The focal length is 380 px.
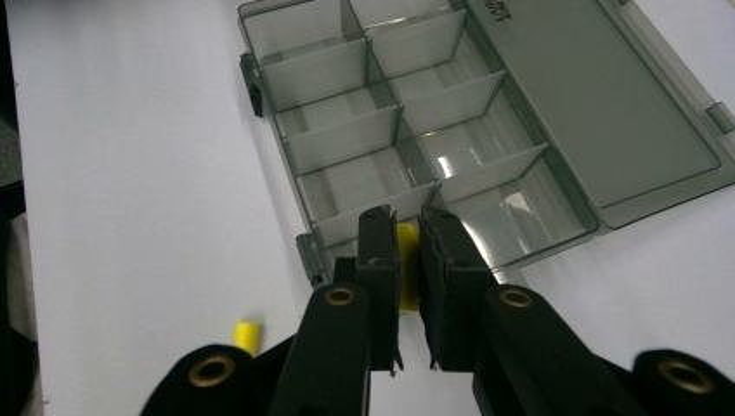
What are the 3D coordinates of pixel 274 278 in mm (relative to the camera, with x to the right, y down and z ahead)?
(-51, 39, 208)

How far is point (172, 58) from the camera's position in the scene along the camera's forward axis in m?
0.260

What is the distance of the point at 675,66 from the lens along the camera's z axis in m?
0.255

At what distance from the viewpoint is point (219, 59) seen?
25.9 cm

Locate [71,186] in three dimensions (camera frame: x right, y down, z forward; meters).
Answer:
(-0.179, -0.013, 0.226)

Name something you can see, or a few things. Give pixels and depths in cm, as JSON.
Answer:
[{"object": "box", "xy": [416, 111], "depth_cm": 21.1}]

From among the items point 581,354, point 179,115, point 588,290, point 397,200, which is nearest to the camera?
point 581,354

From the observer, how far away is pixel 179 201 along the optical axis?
223mm

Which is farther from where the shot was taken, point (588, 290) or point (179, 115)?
point (179, 115)

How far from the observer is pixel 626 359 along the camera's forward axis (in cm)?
19.7

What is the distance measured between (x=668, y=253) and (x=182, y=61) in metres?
0.331

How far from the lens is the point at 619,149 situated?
228 millimetres

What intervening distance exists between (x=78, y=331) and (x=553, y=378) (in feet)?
0.774

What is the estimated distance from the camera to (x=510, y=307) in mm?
64

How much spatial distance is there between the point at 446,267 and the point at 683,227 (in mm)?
231

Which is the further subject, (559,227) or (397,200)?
(559,227)

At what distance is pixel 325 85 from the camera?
23.7 centimetres

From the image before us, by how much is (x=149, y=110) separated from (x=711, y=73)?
0.386 m
